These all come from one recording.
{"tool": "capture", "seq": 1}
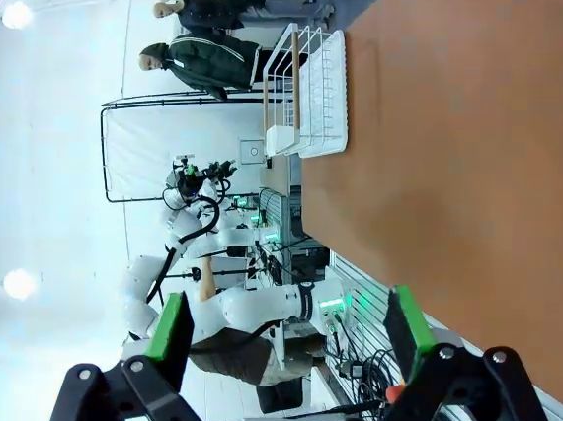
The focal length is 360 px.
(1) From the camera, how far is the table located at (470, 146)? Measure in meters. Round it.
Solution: 0.4
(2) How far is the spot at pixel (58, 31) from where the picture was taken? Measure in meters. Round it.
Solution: 4.4
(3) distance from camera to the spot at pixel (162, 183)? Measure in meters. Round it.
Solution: 3.5
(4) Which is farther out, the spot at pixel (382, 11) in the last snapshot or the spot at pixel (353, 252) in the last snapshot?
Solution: spot at pixel (353, 252) in the last snapshot
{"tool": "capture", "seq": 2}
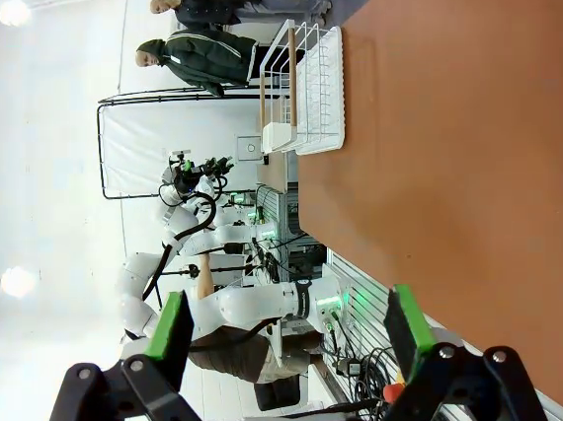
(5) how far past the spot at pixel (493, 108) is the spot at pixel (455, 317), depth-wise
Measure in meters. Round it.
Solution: 0.1
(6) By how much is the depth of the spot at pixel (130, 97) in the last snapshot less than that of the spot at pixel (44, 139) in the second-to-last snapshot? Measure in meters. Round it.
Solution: 1.3
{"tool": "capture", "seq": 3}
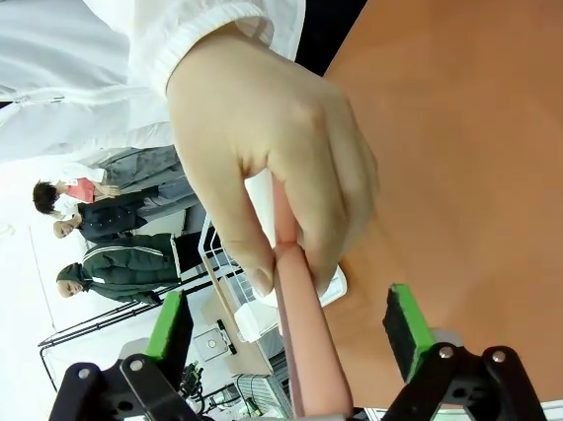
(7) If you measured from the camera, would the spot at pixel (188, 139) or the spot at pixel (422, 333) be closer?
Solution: spot at pixel (422, 333)
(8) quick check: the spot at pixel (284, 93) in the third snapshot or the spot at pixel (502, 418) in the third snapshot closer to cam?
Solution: spot at pixel (502, 418) in the third snapshot
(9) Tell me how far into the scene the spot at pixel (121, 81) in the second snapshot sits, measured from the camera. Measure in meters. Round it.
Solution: 4.8
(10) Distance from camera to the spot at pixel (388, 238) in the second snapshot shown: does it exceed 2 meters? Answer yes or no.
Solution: No
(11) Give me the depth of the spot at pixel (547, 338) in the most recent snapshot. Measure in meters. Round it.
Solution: 0.3
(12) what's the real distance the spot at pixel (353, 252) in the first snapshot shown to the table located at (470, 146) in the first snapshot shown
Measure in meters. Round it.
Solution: 0.5
